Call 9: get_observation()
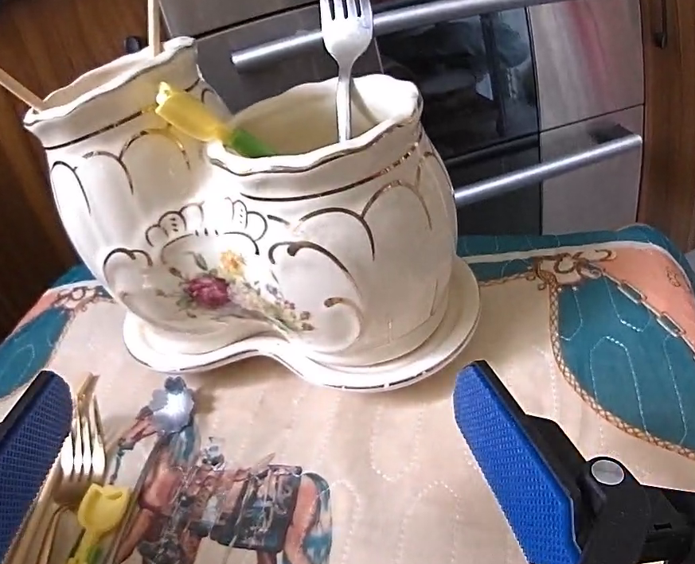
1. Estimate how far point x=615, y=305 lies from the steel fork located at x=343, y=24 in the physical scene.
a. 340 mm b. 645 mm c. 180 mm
c.
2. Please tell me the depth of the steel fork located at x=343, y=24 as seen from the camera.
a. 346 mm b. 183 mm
b.
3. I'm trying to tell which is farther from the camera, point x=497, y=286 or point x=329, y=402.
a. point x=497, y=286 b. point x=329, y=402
a.
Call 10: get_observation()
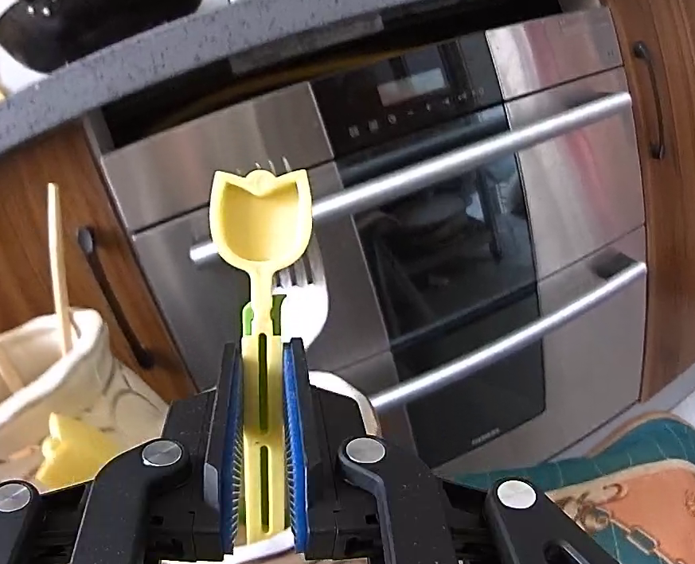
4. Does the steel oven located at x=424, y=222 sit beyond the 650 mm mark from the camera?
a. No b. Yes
a.
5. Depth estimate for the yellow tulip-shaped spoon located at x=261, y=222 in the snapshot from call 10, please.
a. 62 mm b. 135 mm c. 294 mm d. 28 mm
b.
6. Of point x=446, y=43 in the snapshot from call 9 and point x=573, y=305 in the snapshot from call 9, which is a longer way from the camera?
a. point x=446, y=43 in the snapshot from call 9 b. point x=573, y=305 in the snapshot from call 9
a.
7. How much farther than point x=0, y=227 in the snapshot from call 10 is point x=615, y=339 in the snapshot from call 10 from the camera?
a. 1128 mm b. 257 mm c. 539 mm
b.
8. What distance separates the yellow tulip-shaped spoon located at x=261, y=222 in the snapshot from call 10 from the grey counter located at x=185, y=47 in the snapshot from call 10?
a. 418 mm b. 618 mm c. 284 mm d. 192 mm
c.
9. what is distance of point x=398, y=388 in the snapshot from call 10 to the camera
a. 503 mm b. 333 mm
a.
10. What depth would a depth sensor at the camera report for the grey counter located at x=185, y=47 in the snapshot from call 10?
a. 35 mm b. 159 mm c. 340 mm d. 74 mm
c.
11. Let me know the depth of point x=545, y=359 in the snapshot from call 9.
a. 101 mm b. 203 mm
b.
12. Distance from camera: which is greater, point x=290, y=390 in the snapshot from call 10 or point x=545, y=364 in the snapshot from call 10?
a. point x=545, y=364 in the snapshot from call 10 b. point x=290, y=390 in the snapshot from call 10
a.
